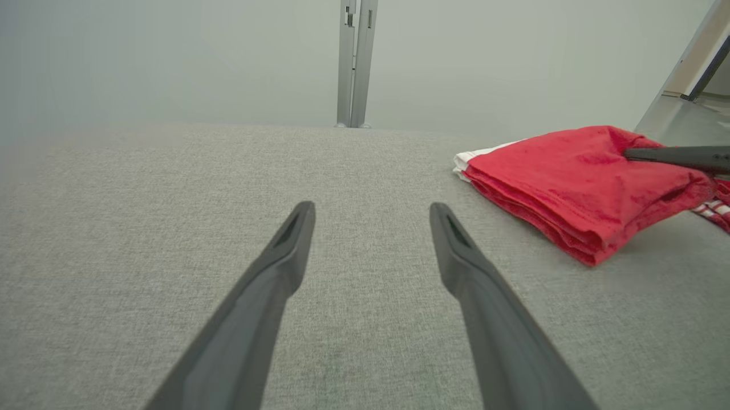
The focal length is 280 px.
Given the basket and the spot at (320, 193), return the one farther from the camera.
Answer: The camera can't see the basket from here.
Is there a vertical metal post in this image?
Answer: Yep.
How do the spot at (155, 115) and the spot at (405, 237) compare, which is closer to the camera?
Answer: The spot at (405, 237).
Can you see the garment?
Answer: Yep.
